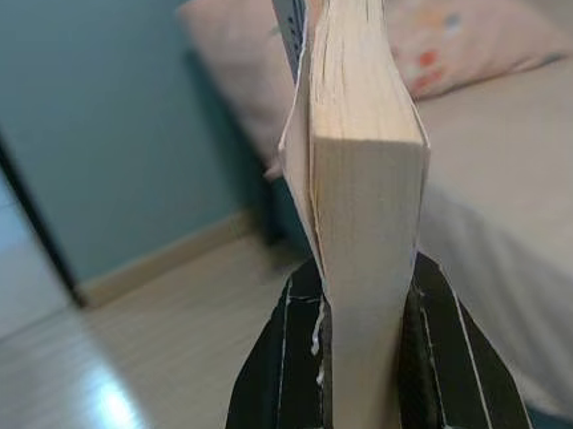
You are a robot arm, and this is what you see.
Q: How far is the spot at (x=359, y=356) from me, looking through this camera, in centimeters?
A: 9
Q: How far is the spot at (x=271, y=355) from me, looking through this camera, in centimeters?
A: 8
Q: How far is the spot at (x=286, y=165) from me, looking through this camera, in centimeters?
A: 9
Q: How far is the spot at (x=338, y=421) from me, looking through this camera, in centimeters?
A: 9
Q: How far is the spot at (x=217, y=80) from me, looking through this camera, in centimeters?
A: 94
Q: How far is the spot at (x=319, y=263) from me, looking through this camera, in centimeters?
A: 8
